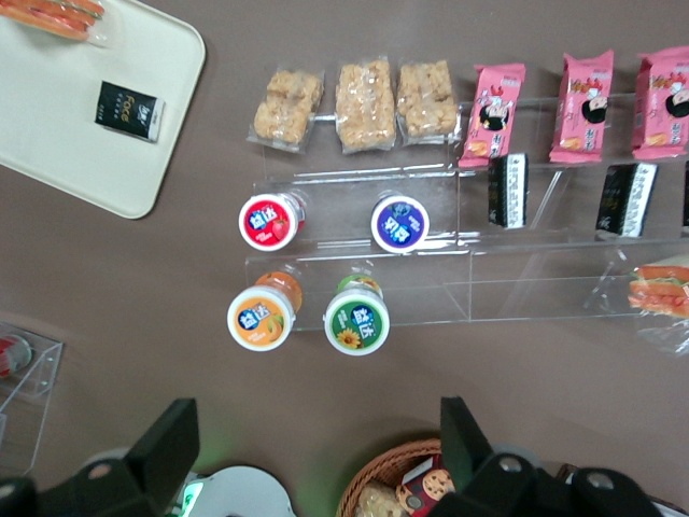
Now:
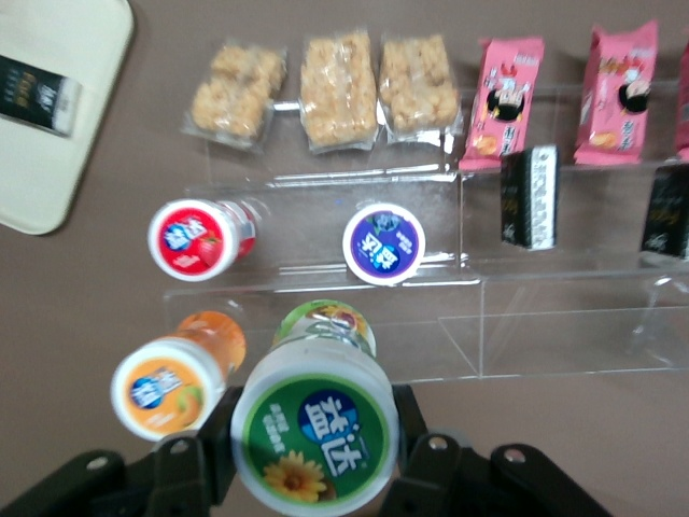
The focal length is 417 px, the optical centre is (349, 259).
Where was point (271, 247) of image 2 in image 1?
[312, 227]
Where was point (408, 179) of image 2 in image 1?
[418, 175]
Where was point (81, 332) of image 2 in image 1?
[165, 294]
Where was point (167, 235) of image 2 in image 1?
[251, 218]
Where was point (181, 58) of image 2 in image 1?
[241, 80]
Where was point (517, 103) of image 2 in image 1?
[503, 116]
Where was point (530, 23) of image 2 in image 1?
[518, 47]
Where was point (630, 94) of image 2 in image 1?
[592, 107]
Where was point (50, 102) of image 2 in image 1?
[145, 118]
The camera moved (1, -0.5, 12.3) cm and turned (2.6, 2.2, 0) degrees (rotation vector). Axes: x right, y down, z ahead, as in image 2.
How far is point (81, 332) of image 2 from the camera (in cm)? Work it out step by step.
Match in image 1: (165, 294)
Lens distortion: small
Without the rotation = (165, 294) rotated by (-2.6, -2.2, 0) degrees = (145, 314)
Disparity in x = 145 − 81 = 64 px
Pixels from centre = 145 − 349 = -204 px
Depth = (focal length × move right − pixels from centre × move ahead) ÷ disparity = (417 × 1 − (-204) × 12.3) ÷ 64 = (417 − (-2509.2)) ÷ 64 = 2926.2 ÷ 64 = 45.7 cm
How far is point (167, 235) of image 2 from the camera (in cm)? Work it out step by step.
Match in image 1: (251, 218)
Lens distortion: small
Without the rotation = (251, 218) rotated by (-2.6, -2.2, 0) degrees = (234, 237)
Disparity in x = 234 − 167 = 67 px
Pixels from centre = 234 − 349 = -115 px
Depth = (focal length × move right − pixels from centre × move ahead) ÷ disparity = (417 × 1 − (-115) × 12.3) ÷ 67 = (417 − (-1414.5)) ÷ 67 = 1831.5 ÷ 67 = 27.3 cm
